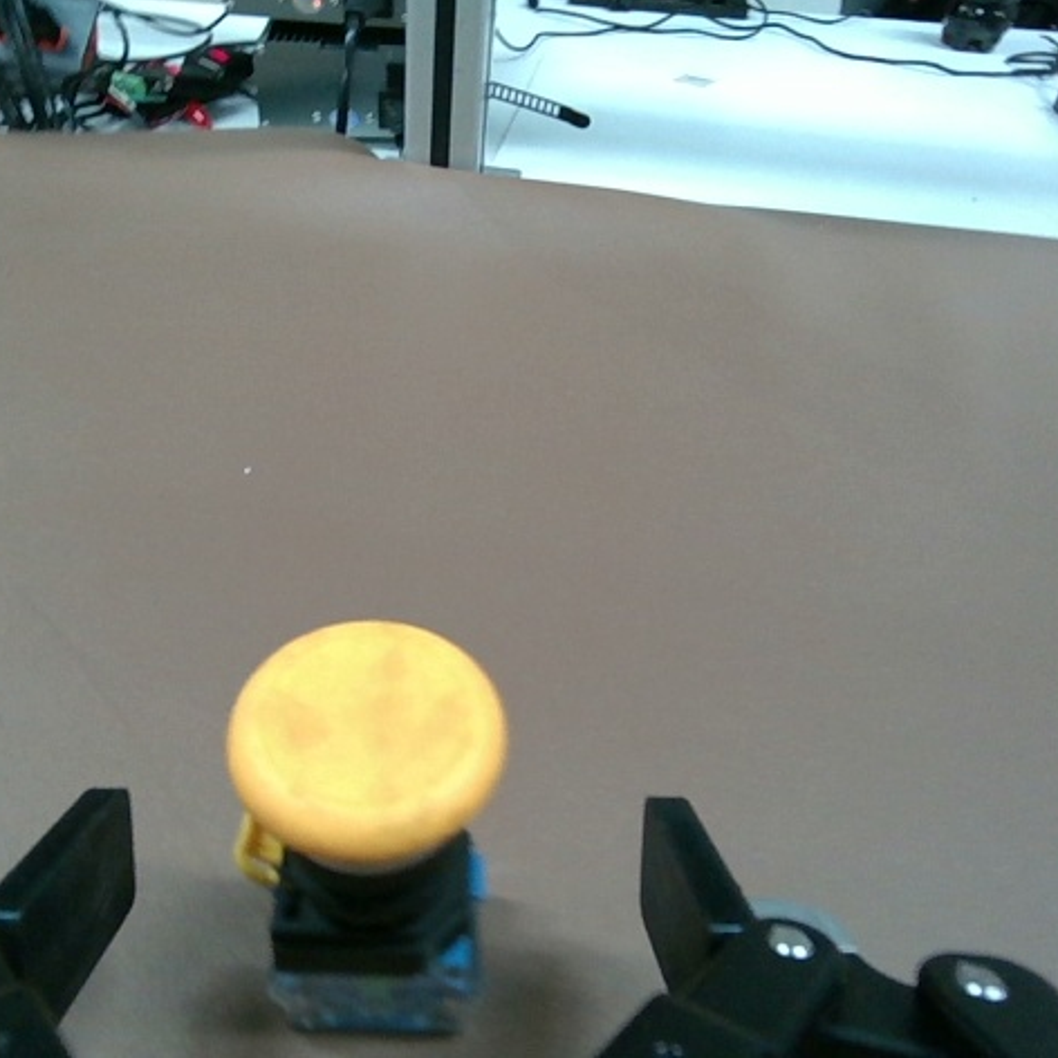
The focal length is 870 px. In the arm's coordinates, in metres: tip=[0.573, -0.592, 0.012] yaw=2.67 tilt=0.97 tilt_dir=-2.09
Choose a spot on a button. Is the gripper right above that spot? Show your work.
Button: at (368, 738)
Spot straight below the gripper: (389, 858)
Offset right in the picture ≈ -0.002 m
Offset up in the picture ≈ -0.018 m (measured parallel to the ground, though from here the point appears above the landing spot)
Picture right, in the arm's axes = (cos(yaw), sin(yaw)) = (cos(2.67), sin(2.67)) = (-0.891, 0.454)
Picture up, in the arm's axes = (-sin(yaw), cos(yaw)) = (-0.454, -0.891)
Move = offset right × picture right + offset up × picture up = -0.002 × (-0.891, 0.454) + (-0.018) × (-0.454, -0.891) = (0.010, 0.015) m
Target = tip + move = (0.573, -0.592) + (0.010, 0.015) = (0.583, -0.577) m
Length of the move = √(0.010² + 0.015²) = 0.018 m
Lined up (within 0.02 m)? 0.018 < 0.02, so yes
